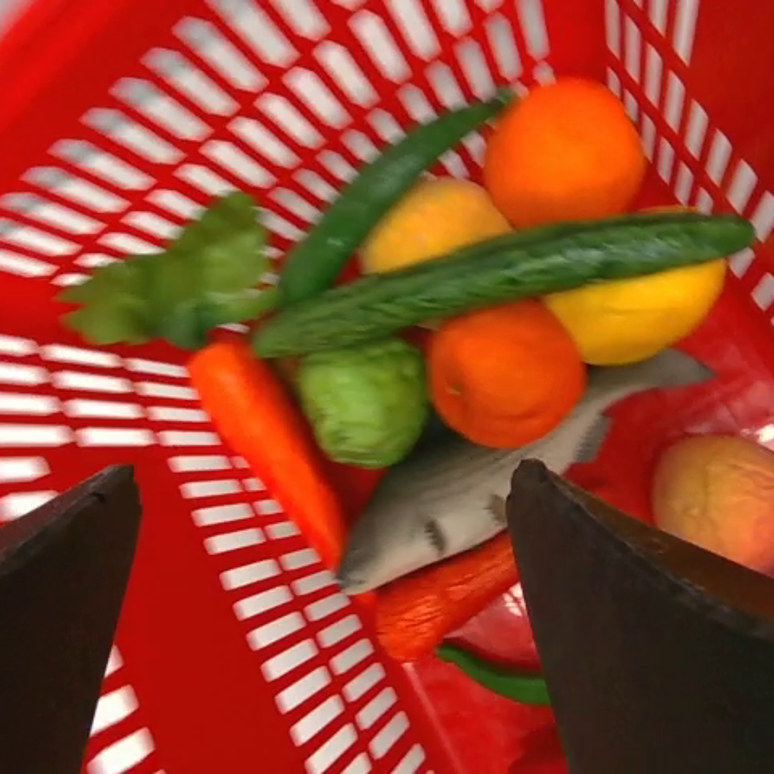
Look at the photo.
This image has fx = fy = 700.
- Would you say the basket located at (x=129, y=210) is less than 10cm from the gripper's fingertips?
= no
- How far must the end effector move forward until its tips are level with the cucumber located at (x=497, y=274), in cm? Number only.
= 13.9
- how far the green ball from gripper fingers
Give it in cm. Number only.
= 19.1
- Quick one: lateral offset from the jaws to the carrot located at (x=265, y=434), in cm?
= 2.8 left
